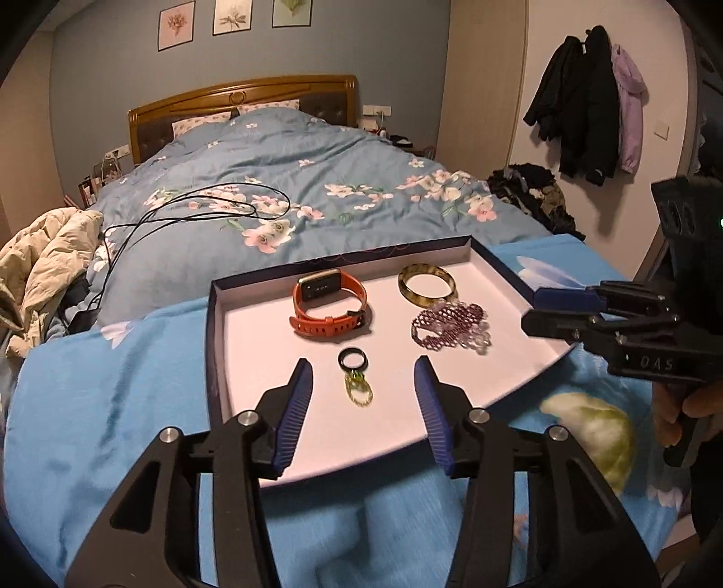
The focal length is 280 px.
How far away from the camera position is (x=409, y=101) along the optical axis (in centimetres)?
201.6

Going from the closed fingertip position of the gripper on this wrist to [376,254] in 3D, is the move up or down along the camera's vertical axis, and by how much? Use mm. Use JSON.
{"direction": "up", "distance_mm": 75}

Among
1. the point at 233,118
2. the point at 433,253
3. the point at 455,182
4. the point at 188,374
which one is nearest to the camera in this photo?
the point at 188,374

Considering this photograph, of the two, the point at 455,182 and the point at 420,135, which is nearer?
the point at 455,182

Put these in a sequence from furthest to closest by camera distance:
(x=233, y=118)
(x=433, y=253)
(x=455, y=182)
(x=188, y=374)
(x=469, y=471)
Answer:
(x=233, y=118)
(x=455, y=182)
(x=433, y=253)
(x=188, y=374)
(x=469, y=471)

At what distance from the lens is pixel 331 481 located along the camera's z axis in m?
0.143

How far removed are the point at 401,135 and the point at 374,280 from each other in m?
2.427

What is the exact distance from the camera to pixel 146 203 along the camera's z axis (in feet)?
1.758

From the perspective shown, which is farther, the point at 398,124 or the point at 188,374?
the point at 398,124

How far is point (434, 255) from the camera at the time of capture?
31.4 centimetres

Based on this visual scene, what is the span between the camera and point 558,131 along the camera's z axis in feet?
3.542

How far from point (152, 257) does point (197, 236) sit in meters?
0.094

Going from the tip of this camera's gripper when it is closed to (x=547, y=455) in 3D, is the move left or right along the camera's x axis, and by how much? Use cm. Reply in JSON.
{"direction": "right", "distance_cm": 5.2}

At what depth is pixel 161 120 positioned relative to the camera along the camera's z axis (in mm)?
1331

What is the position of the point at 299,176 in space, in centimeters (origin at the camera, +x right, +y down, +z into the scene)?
(-21.7, -40.1, 88.5)

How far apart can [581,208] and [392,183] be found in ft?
4.117

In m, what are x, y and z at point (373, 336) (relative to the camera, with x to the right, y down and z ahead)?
(0.009, 0.037, 0.236)

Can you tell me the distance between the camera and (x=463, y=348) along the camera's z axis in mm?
229

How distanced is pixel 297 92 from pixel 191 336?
6.943 feet

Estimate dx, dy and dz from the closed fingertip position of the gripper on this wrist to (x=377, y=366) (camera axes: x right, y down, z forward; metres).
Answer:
(0.012, 0.022, 0.082)

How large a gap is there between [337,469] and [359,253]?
0.204m

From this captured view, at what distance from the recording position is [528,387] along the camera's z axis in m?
0.197

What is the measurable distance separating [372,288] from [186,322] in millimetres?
191

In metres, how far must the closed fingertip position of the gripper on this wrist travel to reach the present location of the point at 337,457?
0.076

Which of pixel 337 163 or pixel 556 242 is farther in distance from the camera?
pixel 337 163

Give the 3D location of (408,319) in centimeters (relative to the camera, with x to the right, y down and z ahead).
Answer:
(4.2, 2.4, 25.3)

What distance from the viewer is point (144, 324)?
0.706ft
